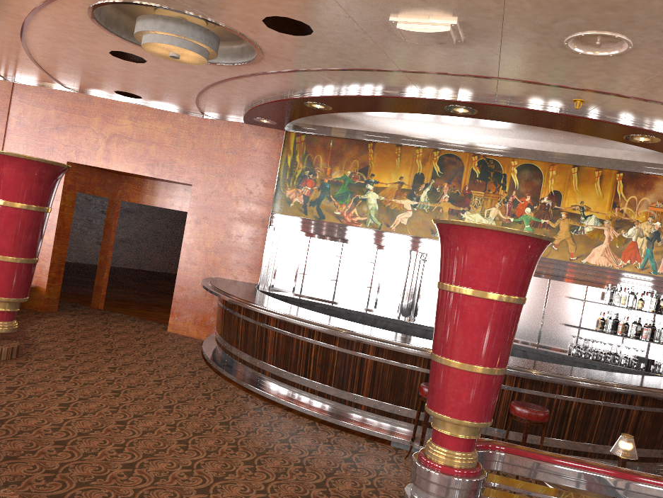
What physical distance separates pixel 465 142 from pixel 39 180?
735 cm

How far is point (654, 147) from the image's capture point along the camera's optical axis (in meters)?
6.90

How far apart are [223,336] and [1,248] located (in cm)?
592

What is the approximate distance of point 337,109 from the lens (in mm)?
7811

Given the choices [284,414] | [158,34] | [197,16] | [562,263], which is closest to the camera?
[197,16]

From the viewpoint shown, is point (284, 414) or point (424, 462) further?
point (284, 414)

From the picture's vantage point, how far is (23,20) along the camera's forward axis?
6504 millimetres

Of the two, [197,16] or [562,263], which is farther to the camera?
[562,263]

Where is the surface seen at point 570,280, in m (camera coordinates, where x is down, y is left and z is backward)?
(0.45, -3.36, -8.83)

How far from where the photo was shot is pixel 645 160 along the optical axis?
27.5 feet

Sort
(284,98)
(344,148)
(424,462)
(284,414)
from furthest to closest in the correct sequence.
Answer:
(344,148) → (284,98) → (284,414) → (424,462)

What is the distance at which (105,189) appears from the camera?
1099 cm

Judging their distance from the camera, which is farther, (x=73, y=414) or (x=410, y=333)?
(x=410, y=333)

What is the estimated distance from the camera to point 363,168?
9690 millimetres

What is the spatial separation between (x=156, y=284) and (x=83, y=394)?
37.6 ft

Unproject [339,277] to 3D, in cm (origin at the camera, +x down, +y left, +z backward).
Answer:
(45, -13, -994)

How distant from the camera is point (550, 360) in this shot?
846 centimetres

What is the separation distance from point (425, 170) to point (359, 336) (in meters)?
3.88

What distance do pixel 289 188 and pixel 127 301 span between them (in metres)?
5.20

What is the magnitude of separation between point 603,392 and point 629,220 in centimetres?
316

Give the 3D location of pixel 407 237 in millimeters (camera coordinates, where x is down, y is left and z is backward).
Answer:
(-168, -1139, -9368)

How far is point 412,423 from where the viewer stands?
251 inches

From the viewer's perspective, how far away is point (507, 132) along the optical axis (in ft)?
28.2
